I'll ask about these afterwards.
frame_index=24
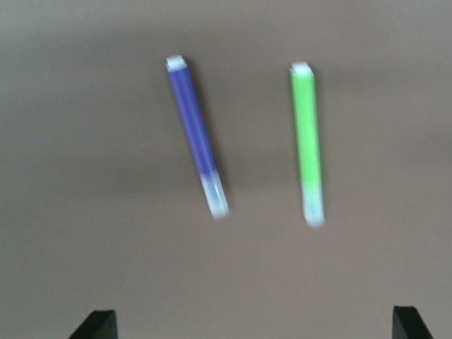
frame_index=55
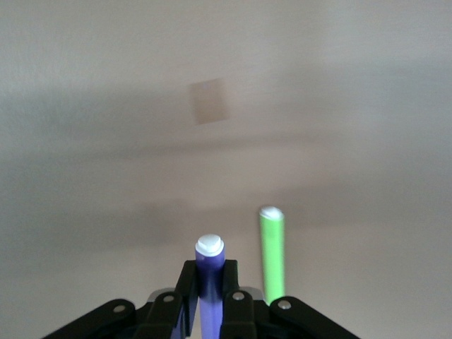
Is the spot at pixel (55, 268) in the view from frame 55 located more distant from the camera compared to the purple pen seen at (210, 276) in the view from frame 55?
yep
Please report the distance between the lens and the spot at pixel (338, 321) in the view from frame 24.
431 millimeters
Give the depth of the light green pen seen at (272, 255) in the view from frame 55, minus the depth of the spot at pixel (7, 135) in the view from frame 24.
-170 millimeters
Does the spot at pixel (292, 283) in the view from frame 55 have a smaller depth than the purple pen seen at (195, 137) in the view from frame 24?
yep
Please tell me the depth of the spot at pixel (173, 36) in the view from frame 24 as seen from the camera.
353 millimeters
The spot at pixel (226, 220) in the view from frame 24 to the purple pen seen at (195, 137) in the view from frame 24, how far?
80 millimeters
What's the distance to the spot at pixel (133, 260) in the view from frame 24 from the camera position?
435 millimeters
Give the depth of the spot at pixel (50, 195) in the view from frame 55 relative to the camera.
210 millimeters
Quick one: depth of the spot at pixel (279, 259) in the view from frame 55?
235 millimeters
